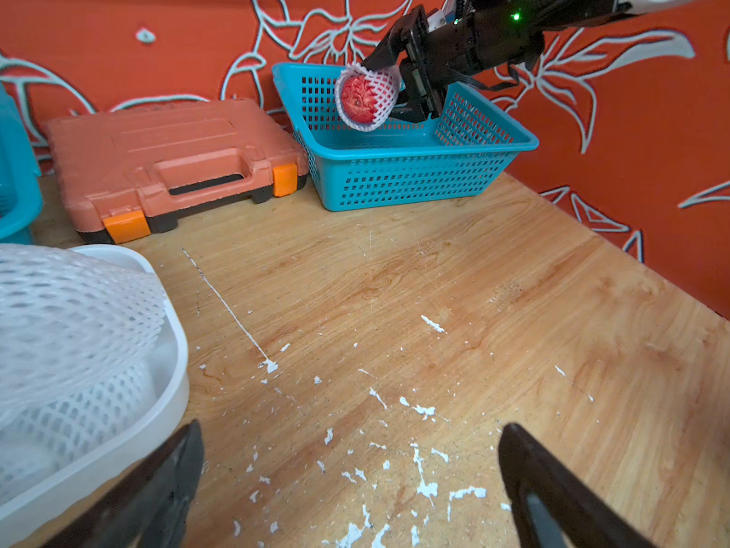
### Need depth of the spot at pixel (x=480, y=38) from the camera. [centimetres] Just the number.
32

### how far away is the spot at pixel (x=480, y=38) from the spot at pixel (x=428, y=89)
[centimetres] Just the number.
7

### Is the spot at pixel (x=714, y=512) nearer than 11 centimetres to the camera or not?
no

